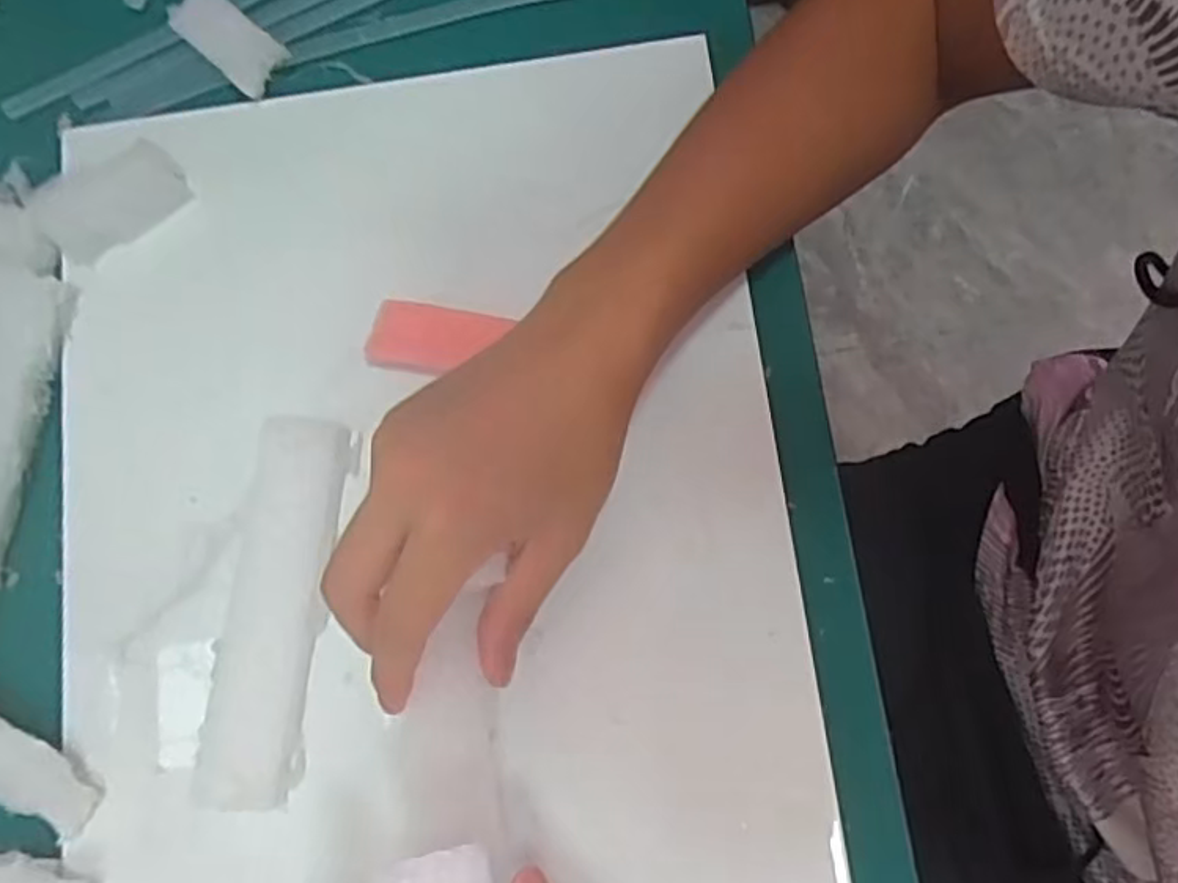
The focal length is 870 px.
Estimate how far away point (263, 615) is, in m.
0.33
